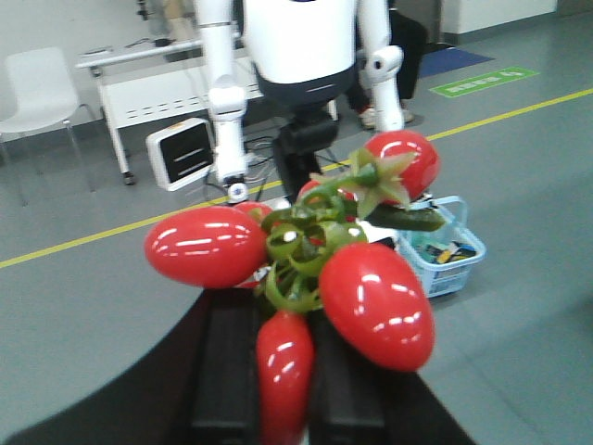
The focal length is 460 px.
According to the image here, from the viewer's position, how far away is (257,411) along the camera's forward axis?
0.297 ft

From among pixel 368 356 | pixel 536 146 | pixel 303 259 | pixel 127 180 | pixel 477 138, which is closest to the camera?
pixel 368 356

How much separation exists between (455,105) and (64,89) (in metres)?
2.722

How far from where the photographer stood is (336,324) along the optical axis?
9.2 cm

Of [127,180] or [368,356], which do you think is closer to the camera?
[368,356]

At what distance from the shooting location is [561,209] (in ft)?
6.543

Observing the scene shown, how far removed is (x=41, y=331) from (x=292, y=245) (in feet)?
6.981

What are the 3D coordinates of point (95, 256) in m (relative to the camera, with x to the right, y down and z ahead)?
(-0.961, 0.273, 2.327)

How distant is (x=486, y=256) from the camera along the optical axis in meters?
1.816

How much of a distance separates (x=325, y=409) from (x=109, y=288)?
2168 millimetres

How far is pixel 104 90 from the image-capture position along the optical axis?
2786 millimetres

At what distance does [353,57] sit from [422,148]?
124.4 cm

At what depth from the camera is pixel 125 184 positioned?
9.958 feet

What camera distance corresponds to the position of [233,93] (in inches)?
50.66

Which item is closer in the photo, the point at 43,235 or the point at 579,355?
the point at 579,355

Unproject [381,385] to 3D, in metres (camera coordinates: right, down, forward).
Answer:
(0.019, 0.035, 0.089)

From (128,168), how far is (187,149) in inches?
18.00

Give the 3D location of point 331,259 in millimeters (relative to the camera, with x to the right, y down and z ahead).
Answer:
(10, 12, 100)

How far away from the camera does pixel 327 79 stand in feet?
4.106

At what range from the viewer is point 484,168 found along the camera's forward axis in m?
2.428

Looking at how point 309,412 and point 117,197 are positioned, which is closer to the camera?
point 309,412

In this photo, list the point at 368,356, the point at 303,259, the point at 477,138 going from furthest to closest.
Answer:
the point at 477,138 → the point at 303,259 → the point at 368,356

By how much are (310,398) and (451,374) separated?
1485 millimetres
